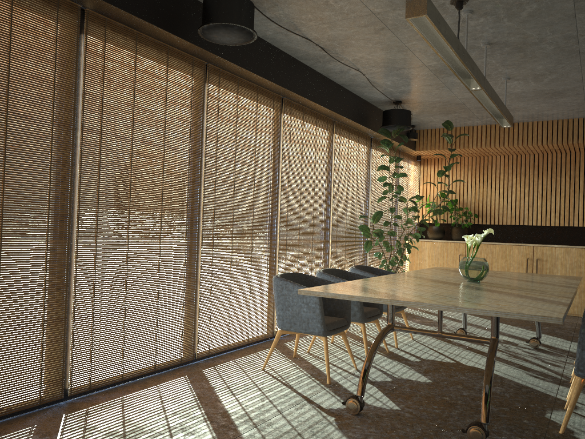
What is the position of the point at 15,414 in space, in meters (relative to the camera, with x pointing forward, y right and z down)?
(3.59, -1.96, 1.38)

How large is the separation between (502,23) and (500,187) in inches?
238

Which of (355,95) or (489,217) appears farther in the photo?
(489,217)

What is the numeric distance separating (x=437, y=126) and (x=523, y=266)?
3138mm

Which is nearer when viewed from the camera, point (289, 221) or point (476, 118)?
point (289, 221)

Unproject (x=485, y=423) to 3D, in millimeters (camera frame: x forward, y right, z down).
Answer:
(3363, 1284, 1356)

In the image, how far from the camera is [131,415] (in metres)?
3.67

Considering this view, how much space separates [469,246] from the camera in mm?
5111

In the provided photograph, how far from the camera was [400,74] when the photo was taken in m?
6.70

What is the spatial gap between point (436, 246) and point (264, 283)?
546 cm

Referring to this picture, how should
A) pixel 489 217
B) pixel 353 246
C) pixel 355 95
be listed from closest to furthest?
pixel 355 95 < pixel 353 246 < pixel 489 217

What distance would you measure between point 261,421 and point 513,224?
8.29m

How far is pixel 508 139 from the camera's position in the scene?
938cm

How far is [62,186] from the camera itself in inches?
151

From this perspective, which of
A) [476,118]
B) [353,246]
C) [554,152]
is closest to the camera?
[353,246]

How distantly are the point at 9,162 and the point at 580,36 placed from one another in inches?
214

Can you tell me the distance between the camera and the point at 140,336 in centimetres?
453

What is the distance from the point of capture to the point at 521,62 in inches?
239

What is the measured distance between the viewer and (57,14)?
377 centimetres

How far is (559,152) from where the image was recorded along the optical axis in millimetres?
9795

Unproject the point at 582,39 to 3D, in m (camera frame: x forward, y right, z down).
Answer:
(5.33, 3.05, -1.89)

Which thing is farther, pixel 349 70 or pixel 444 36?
pixel 349 70

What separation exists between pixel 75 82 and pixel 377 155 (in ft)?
20.4
